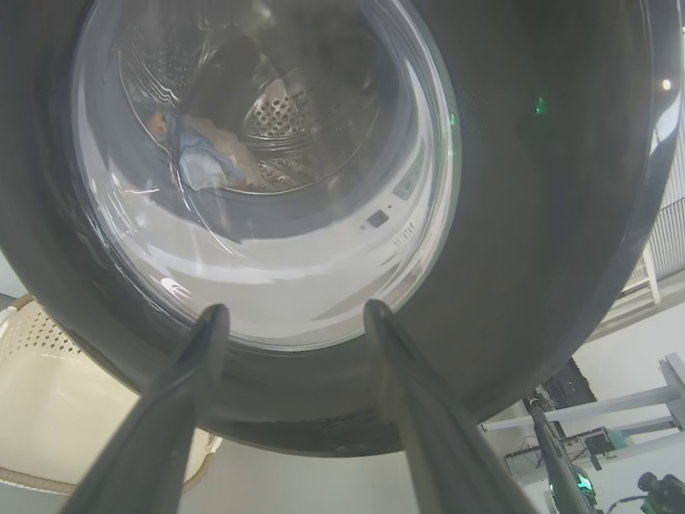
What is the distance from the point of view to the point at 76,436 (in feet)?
1.445

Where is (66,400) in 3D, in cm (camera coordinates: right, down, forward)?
(-41.5, 21.6, 46.0)

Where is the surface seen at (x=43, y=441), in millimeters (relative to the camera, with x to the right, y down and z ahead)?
(-409, 254, 408)

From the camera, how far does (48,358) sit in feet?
1.544

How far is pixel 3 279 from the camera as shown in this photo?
421 millimetres

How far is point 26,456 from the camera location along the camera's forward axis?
383 mm

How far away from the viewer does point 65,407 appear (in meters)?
0.453

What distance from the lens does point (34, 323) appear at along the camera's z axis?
16.80 inches

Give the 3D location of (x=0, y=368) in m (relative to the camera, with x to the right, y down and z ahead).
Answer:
(-0.483, 0.157, 0.418)

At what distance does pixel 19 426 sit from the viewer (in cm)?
39.9

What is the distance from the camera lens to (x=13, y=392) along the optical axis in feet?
1.370

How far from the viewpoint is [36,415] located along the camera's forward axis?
1.380ft
